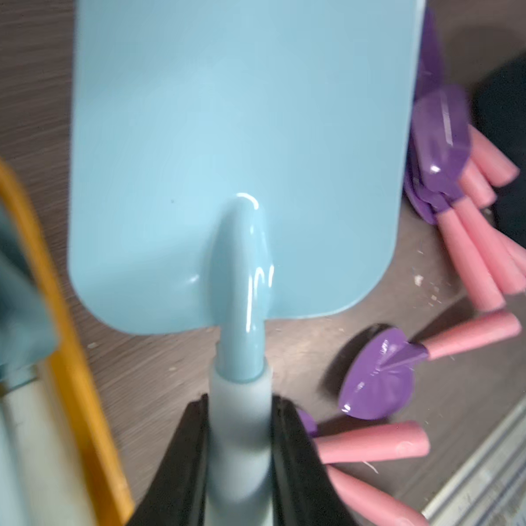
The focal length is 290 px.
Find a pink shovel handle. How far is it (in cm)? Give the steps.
Position in the image: (494, 327)
Opposite edges: (427, 349), (517, 320)
Span in the image = √((517 - 427)² + (349 - 320)²) = 95 px
Physical span ≈ 9.8 cm
Distance = focal length × physical span / span in the image = 290 × 9.8 / 95 = 29.9 cm
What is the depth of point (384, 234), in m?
0.078
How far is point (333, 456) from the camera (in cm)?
23.9
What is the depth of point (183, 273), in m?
0.076
